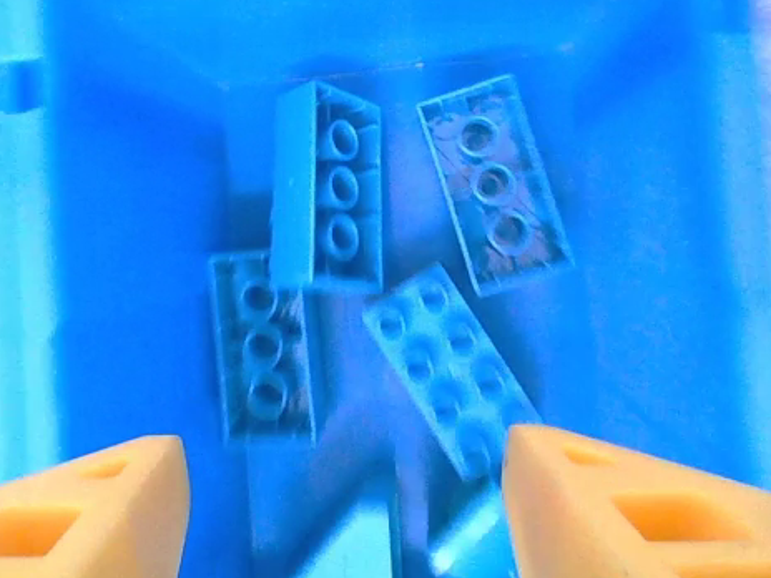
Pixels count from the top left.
Prompt: The blue bin seen at column 82, row 72 doesn't move. Which direction in the frame, up or down, does the light blue lego seen at column 495, row 188 have to travel to reach it?
Response: up

Prompt: Is the width of the light blue lego seen at column 495, row 188 under 2cm?
Response: nope

Prompt: Horizontally in the photo, is the path from the light blue lego seen at column 495, row 188 to the blue bin seen at column 82, row 72 to the right or to the left?
Response: left

